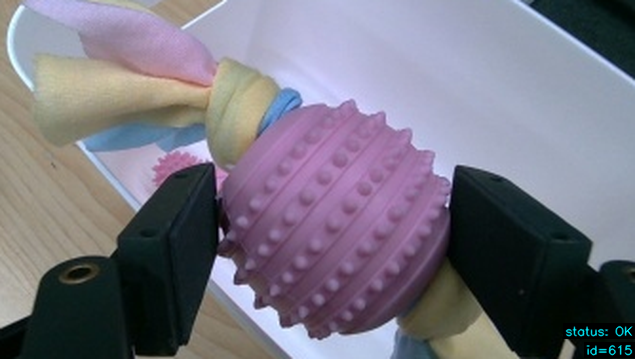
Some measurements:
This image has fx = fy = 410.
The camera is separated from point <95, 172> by 28 cm.
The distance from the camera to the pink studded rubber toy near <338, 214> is 9 cm.
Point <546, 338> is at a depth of 7 cm.
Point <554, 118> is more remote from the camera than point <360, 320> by 13 cm.
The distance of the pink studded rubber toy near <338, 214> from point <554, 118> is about 18 cm.
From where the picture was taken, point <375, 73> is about 28 cm away.
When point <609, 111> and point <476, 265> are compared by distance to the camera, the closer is point <476, 265>.
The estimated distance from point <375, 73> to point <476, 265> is 22 cm.
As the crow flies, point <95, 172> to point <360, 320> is 26 cm.
